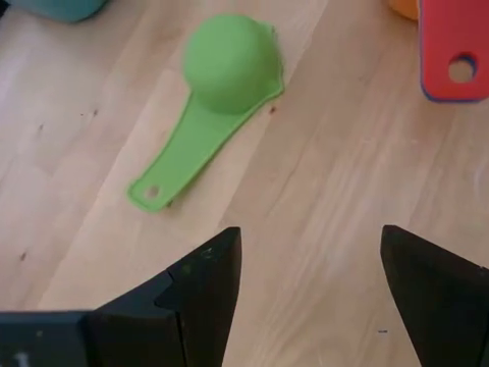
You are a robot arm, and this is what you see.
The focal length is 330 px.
Input: If you read the photo like a line of English text, does the red handle come before or after the middle?
Output: after
Input: Would a rightward swipe starting at the green cup, as seen by the camera, head toward the red handle?
Output: yes
Input: Suppose the red handle and the green cup traded spots. Would the red handle then be farther from the camera than the green cup?
Output: yes
Input: If this were one lens of a stereo pair, which would show the smaller disparity between left and right images: the green cup or the red handle?
Output: the green cup
